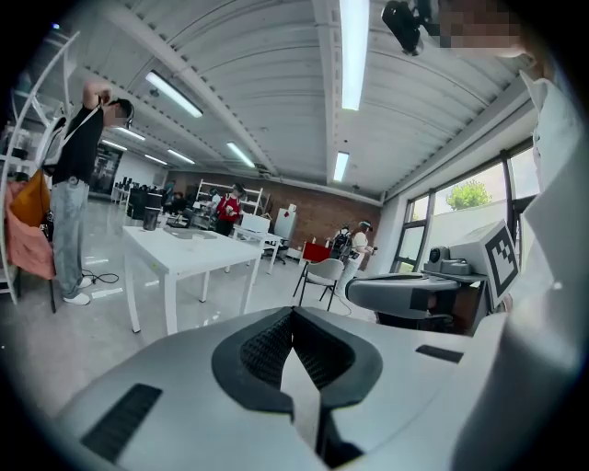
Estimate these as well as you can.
How far into the scene is the table at (188,256), counting from the camera, in feet?
1.8
In this picture, how far from the camera is pixel (202,238), in feet?
2.1
What's the camera's distance to pixel (352,131), in feet?
6.5
I want to know how far pixel (282,147) is from the camera. I need it in feet.
10.5
Can you tell how far pixel (201,308) is from the camera, in feet?
3.9
Range to pixel (411,195), in feet?
9.0
Range to pixel (211,142), in feet?
11.3
